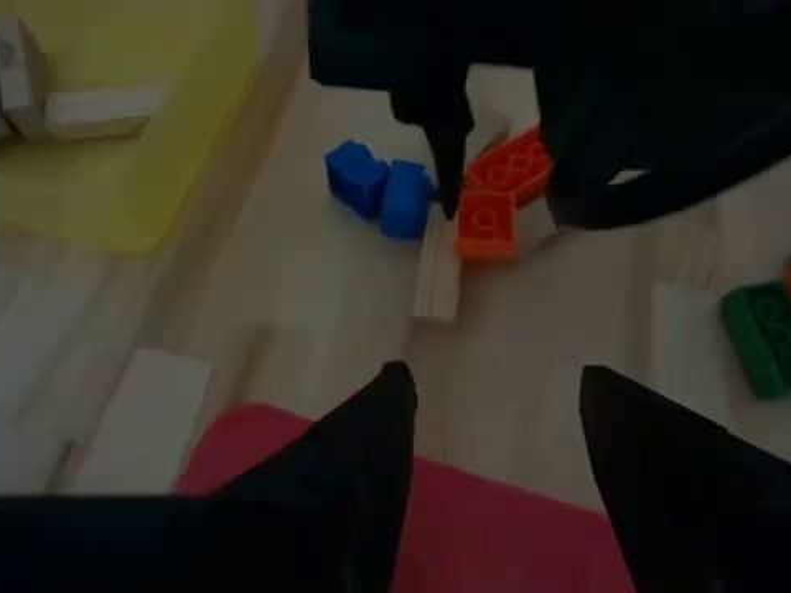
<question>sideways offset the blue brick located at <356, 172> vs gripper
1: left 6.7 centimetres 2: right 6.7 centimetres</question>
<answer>1</answer>
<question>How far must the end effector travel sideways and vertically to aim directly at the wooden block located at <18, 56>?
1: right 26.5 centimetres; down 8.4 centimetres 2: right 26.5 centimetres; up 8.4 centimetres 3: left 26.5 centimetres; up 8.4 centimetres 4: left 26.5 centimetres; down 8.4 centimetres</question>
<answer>3</answer>
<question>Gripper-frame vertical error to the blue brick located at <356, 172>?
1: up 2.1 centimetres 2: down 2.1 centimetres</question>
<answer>1</answer>
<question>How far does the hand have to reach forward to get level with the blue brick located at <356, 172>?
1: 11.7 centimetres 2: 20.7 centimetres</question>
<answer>2</answer>
